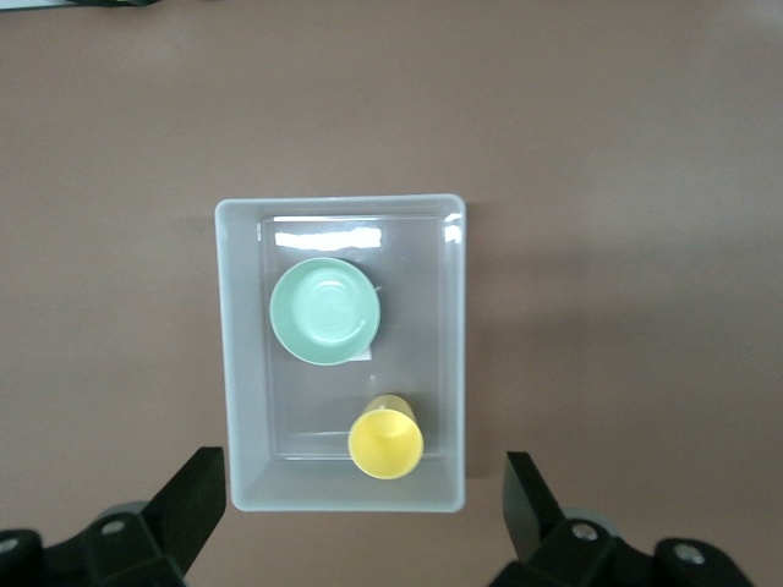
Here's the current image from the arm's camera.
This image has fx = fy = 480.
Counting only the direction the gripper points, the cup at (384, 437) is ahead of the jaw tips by 341 mm.
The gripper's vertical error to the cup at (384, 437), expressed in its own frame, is 118 mm down.
